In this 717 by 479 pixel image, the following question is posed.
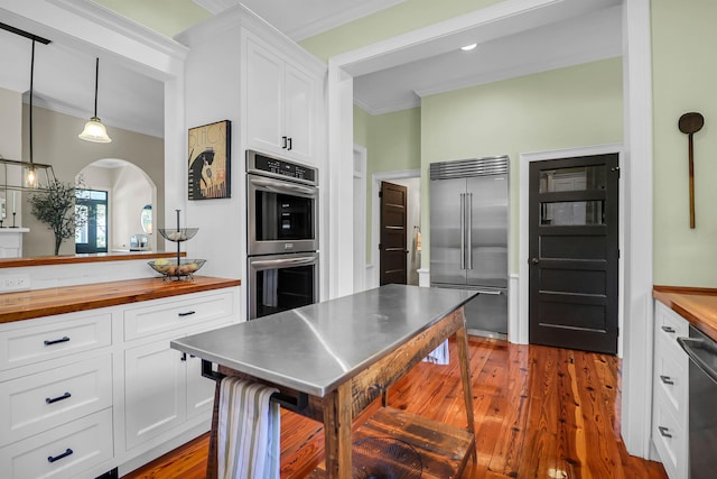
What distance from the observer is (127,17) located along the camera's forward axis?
7.23 ft

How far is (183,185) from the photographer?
261 cm

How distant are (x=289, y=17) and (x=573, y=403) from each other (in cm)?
379

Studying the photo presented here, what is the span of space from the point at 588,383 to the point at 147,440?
10.5ft

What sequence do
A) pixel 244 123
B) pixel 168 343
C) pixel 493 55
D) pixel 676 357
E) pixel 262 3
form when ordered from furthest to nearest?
pixel 493 55 → pixel 262 3 → pixel 244 123 → pixel 168 343 → pixel 676 357

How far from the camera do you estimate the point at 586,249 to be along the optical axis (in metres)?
3.66

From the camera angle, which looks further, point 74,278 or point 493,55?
point 493,55

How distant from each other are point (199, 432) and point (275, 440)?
1.46m

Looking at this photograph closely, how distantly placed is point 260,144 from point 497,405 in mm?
2532

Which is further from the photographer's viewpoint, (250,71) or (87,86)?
(87,86)

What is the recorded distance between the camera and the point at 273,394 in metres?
0.95

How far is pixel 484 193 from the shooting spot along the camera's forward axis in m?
4.01

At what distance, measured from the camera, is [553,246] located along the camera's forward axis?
380 centimetres

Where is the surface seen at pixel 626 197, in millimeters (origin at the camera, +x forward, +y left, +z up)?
(2006, -1539, 238)

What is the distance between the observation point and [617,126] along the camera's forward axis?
3547 mm

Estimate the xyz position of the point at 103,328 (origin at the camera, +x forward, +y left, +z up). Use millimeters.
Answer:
(1627, 1186, -412)

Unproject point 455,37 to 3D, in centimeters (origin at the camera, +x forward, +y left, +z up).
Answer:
(252, -70, 145)

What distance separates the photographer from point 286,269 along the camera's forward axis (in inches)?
105

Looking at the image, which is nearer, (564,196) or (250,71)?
(250,71)

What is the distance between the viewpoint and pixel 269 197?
8.30ft

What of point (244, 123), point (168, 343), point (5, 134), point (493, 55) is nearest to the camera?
point (168, 343)

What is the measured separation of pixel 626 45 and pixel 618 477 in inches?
91.6

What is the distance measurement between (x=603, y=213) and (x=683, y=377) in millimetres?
2551
